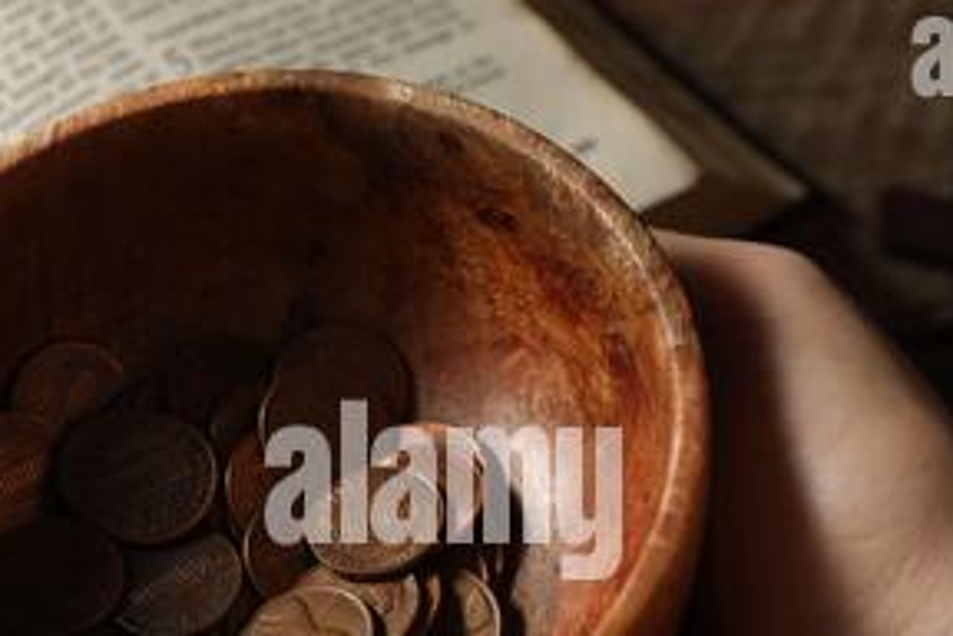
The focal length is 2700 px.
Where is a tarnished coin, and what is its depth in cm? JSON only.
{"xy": [137, 475], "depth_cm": 34.6}
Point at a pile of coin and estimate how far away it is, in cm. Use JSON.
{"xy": [206, 578], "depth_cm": 34.3}
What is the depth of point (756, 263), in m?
0.327
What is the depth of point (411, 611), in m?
0.330
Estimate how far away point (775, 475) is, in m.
0.317
